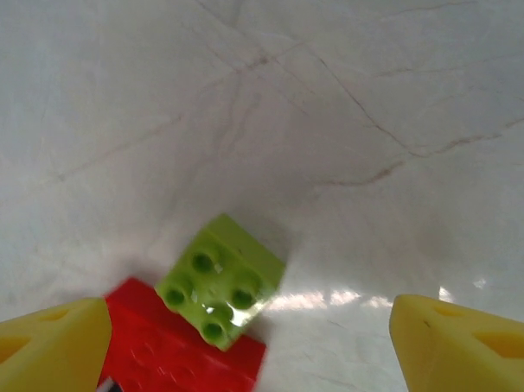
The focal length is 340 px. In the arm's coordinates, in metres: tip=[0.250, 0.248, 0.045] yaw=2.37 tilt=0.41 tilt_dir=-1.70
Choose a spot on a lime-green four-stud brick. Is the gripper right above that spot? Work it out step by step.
Lime-green four-stud brick: pixel (221, 280)
Where the gripper would land: (260, 289)
Offset right in the picture ≈ -0.013 m
Offset up in the picture ≈ 0.002 m
Picture right, in the arm's axes = (cos(yaw), sin(yaw)) = (cos(2.37), sin(2.37)) = (-0.717, 0.697)
Picture up, in the arm's axes = (-sin(yaw), cos(yaw)) = (-0.697, -0.717)
Move = offset right × picture right + offset up × picture up = -0.013 × (-0.717, 0.697) + 0.002 × (-0.697, -0.717) = (0.008, -0.010) m
New position = tip + move = (0.250, 0.248) + (0.008, -0.010) = (0.258, 0.238) m
Distance to move = √(0.008² + (-0.010)²) = 0.013 m
Lined up (within 0.02 m)? 0.013 < 0.02, so yes
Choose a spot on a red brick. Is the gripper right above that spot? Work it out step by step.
Red brick: pixel (178, 353)
Where the gripper would land: (260, 289)
Offset right in the picture ≈ -0.029 m
Offset up in the picture ≈ -0.027 m
Picture right, in the arm's axes = (cos(yaw), sin(yaw)) = (cos(2.37), sin(2.37)) = (-0.717, 0.697)
Picture up, in the arm's axes = (-sin(yaw), cos(yaw)) = (-0.697, -0.717)
Move = offset right × picture right + offset up × picture up = -0.029 × (-0.717, 0.697) + (-0.027) × (-0.697, -0.717) = (0.040, -0.001) m
New position = tip + move = (0.250, 0.248) + (0.040, -0.001) = (0.290, 0.247) m
Distance to move = √(0.040² + (-0.001)²) = 0.040 m
Lined up (within 0.02 m)? 0.040 ≥ 0.02, so no
